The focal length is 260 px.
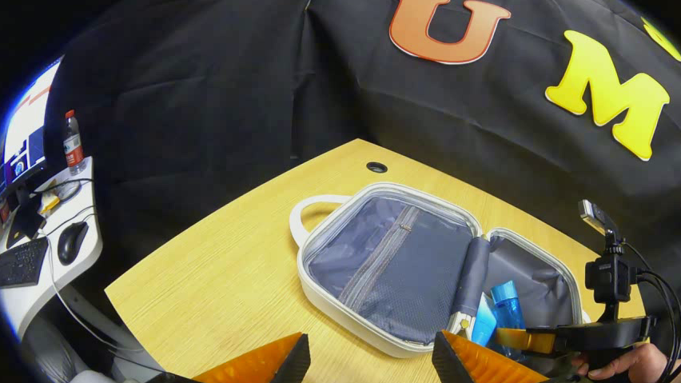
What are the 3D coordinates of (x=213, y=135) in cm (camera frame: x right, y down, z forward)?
(-36.6, -19.4, 65.3)

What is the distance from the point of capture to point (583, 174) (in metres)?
0.423

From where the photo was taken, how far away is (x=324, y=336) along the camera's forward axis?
246 mm

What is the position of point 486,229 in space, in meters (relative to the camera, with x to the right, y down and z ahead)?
(0.313, 0.084, 0.476)

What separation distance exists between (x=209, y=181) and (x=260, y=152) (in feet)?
0.623

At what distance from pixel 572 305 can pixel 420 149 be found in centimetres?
56.6

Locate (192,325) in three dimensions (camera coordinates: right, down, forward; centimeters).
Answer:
(-18.7, 16.6, 22.4)

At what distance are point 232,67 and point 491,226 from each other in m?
0.786

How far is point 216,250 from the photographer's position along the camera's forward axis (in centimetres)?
32.8

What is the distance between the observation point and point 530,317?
269 mm

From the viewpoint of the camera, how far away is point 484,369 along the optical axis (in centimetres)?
7.1

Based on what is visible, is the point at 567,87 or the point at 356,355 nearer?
the point at 356,355

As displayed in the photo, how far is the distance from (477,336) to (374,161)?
51.0 cm

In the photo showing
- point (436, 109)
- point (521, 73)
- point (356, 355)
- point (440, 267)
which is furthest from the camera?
point (436, 109)

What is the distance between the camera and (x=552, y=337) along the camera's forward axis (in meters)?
0.140

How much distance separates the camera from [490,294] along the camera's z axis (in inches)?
11.92

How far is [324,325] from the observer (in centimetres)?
25.8

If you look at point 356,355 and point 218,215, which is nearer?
point 356,355

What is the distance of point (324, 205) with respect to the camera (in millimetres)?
436

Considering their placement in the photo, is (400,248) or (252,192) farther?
(252,192)

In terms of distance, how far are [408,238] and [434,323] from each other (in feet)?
0.483

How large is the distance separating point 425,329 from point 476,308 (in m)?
0.069

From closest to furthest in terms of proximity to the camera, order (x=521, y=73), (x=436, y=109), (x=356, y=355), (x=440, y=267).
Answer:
(x=356, y=355)
(x=440, y=267)
(x=521, y=73)
(x=436, y=109)
